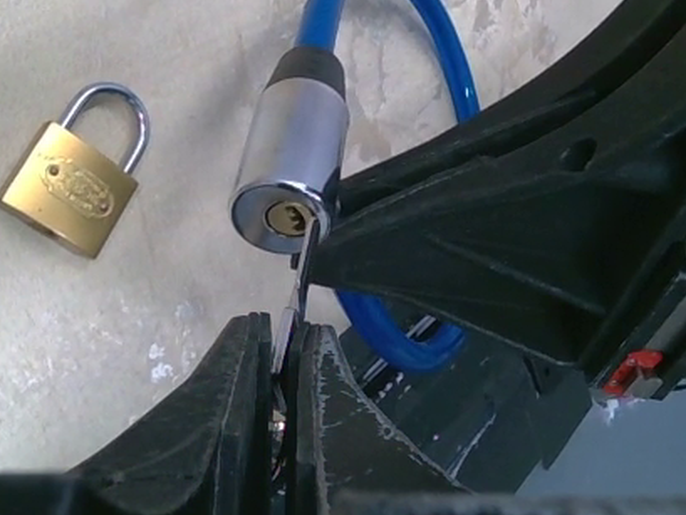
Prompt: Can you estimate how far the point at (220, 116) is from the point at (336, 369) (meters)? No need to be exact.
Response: Straight line: 0.19 m.

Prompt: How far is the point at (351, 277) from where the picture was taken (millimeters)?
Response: Close to 196 mm.

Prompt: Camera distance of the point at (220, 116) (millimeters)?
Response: Its depth is about 282 mm.

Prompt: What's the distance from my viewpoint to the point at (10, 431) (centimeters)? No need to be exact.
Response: It's about 23 cm away.

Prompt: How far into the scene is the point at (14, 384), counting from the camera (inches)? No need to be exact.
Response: It's 9 in away.

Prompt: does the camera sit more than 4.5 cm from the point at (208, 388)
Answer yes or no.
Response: Yes.

